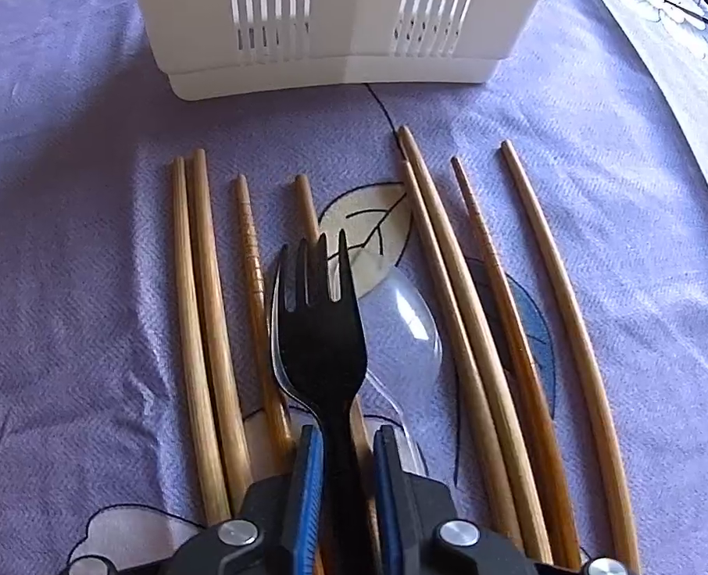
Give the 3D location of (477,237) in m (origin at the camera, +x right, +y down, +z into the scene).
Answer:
(0.041, -0.017, 0.154)

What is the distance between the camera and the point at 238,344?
13.7 centimetres

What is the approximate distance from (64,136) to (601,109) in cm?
22.9

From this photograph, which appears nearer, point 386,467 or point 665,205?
point 386,467

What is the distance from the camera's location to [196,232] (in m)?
0.147

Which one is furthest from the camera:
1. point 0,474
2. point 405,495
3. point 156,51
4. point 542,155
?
point 542,155

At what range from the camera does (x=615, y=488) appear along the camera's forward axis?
128 millimetres

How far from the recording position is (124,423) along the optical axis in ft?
0.407

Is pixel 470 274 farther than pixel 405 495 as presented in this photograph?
Yes

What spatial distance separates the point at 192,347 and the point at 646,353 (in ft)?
0.502

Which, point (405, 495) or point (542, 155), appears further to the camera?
point (542, 155)

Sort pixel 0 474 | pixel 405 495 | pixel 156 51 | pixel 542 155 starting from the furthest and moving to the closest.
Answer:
pixel 542 155, pixel 156 51, pixel 0 474, pixel 405 495

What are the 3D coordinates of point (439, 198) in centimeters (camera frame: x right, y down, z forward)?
(2.8, -3.0, 15.6)

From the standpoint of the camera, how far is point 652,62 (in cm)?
21.3

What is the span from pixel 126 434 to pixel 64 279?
2.21 inches

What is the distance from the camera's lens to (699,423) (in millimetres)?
142

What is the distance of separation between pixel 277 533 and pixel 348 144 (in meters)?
0.129

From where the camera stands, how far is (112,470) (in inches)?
4.68

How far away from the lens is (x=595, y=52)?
0.206 m

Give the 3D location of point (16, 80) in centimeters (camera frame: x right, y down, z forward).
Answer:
(-15.5, -10.0, 16.8)

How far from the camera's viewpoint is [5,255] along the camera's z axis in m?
0.138

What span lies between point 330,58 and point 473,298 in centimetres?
9.7

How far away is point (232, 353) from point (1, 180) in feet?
0.398
